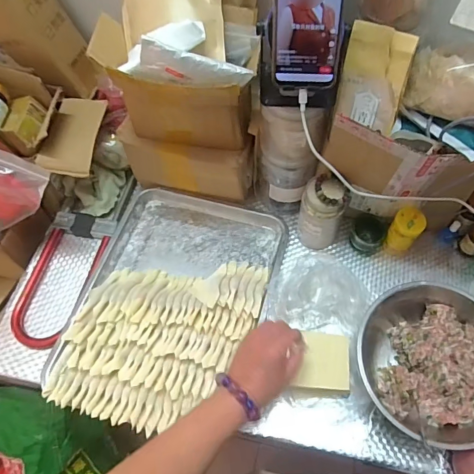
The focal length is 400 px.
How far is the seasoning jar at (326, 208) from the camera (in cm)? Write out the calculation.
Opposite edges: (332, 177), (307, 248)
True size ~ 12.9 cm
Size in the image = sqrt((332 - 307)**2 + (248 - 177)**2) = 75 px
Depth = focal length * true size / size in the image = 400 * 12.9 / 75 = 68.8 cm
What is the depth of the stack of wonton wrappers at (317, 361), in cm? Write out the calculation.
Opposite edges: (320, 332), (320, 389)
True size ~ 8.8 cm
Size in the image = 389 - 332 = 57 px
Depth = focal length * true size / size in the image = 400 * 8.8 / 57 = 61.8 cm
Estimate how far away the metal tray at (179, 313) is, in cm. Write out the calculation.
Opposite edges: (231, 206), (111, 425)
True size ~ 41.2 cm
Size in the image = sqrt((231 - 111)**2 + (425 - 206)**2) = 250 px
Depth = focal length * true size / size in the image = 400 * 41.2 / 250 = 65.9 cm
